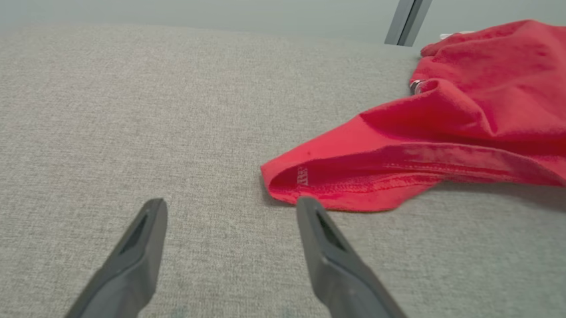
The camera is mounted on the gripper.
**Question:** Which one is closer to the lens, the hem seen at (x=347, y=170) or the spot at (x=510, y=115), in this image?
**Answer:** the hem seen at (x=347, y=170)

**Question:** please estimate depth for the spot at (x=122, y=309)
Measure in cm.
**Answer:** 6.6 cm

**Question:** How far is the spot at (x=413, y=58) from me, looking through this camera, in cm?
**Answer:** 38.4 cm

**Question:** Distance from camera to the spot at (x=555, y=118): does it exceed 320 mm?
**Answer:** no

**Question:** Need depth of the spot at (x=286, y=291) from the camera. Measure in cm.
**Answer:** 14.8 cm

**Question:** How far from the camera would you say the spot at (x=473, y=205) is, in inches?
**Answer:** 8.1 in

